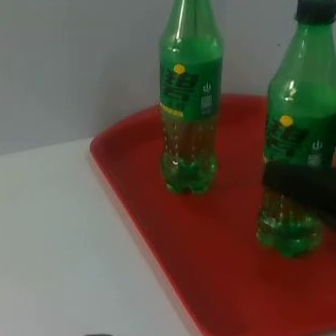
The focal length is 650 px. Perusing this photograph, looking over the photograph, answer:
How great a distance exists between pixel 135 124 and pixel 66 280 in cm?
24.8

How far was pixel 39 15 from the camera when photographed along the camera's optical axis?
66.4 cm

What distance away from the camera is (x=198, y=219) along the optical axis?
0.652 m

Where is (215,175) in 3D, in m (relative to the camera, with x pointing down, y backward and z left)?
(0.008, -0.700, -0.051)

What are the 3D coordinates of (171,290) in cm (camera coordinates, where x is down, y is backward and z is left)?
(10.8, -56.9, -0.3)

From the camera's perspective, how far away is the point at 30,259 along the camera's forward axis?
60.4cm

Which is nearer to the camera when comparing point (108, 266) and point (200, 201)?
point (108, 266)

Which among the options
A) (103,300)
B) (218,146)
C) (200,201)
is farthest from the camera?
(218,146)

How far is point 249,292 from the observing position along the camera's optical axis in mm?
568

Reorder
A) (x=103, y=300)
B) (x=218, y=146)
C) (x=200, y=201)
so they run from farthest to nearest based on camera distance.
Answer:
(x=218, y=146) > (x=200, y=201) > (x=103, y=300)

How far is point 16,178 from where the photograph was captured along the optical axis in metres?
0.714

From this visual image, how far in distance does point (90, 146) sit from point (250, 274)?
25.0 cm

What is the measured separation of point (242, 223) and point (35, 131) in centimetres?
26.4

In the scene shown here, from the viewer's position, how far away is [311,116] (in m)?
0.516

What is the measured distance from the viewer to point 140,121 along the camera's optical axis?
2.523ft

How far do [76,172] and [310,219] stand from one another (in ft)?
0.888

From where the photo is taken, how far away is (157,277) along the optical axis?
0.584 metres

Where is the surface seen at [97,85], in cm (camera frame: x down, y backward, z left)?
(-9.3, -73.7, 8.0)

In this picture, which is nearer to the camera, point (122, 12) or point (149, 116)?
point (122, 12)

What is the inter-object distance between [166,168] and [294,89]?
7.90 inches

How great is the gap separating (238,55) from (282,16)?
0.212 feet

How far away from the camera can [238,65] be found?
0.795 m

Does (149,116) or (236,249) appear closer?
(236,249)
